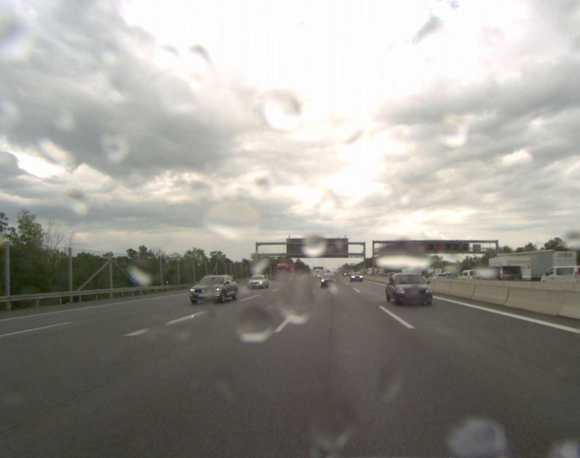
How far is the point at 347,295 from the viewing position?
2164cm

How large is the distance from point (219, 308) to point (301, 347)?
10.6m

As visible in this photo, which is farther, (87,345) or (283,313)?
(283,313)

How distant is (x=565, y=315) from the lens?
952 cm

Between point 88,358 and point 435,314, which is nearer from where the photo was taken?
point 88,358

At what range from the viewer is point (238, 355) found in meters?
7.44

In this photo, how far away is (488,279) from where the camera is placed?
81.1 feet

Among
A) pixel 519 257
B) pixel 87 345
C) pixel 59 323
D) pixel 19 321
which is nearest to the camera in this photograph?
pixel 87 345

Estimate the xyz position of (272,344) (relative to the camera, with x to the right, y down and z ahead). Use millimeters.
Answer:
(-352, 2682, 8249)

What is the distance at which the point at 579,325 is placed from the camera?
8.68 metres

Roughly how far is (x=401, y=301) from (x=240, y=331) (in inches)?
368

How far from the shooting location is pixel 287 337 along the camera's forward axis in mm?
8993

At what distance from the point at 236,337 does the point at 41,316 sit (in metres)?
12.8

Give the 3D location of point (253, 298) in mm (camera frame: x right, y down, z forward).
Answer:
(-2181, 4550, 23507)

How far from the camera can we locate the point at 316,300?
66.5ft

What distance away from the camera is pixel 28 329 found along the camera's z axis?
517 inches

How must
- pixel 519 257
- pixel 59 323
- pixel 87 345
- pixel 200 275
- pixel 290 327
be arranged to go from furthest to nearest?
pixel 200 275
pixel 519 257
pixel 59 323
pixel 290 327
pixel 87 345

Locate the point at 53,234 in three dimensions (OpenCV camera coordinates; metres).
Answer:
(-46.14, 1.64, 78.92)

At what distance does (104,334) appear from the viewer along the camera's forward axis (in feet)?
36.6

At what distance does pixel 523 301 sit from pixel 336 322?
713cm

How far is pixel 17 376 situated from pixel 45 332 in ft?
20.7

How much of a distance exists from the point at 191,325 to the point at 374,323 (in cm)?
609

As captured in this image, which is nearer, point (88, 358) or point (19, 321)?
point (88, 358)
